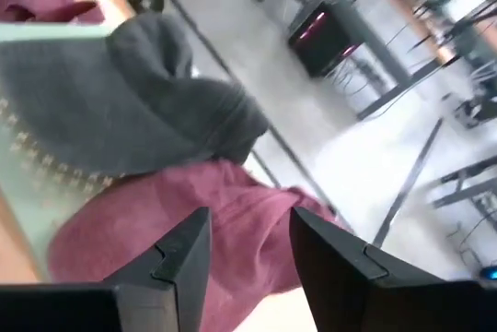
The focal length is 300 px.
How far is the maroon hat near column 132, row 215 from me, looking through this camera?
20.5 cm
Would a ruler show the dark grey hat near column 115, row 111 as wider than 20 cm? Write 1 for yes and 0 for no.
0
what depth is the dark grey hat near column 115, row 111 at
22.1 cm
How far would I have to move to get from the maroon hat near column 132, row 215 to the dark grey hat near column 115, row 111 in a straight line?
7.8 cm
